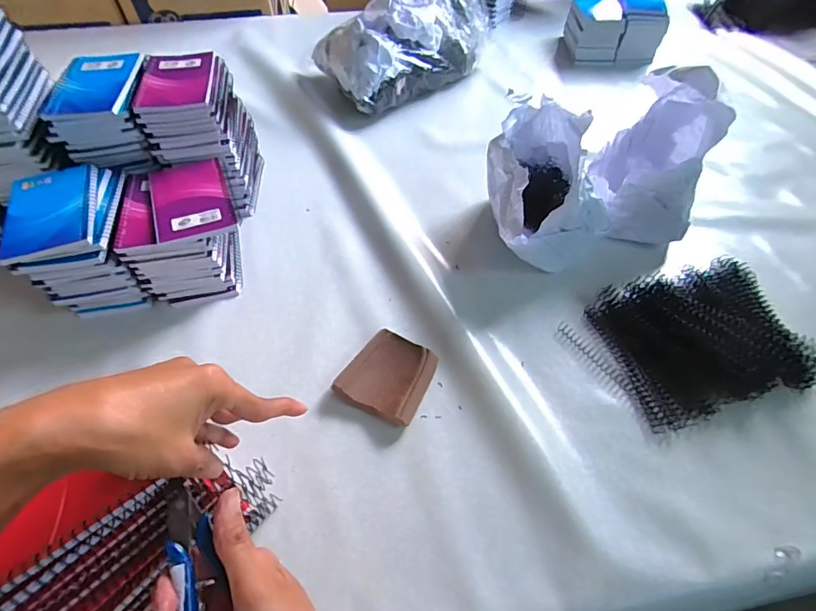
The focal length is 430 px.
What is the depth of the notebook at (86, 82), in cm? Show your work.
Opposite edges: (43, 118), (143, 56)
Real span ≈ 14.0 cm
Span in pixels = √((143 − 43)² + (118 − 56)²) = 118 px
Distance = focal length × real span / span in pixels = 430 × 14.0 / 118 = 51.0 cm
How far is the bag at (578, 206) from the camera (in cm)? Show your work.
Opposite edges: (530, 100), (555, 272)
Real span ≈ 22.5 cm
Span in pixels = √((555 − 530)² + (272 − 100)²) = 174 px
Distance = focal length × real span / span in pixels = 430 × 22.5 / 174 = 55.6 cm
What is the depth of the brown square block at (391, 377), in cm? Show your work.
Opposite edges: (344, 368), (419, 406)
Real span ≈ 9.0 cm
Span in pixels = √((419 − 344)² + (406 − 368)²) = 84 px
Distance = focal length × real span / span in pixels = 430 × 9.0 / 84 = 46.1 cm
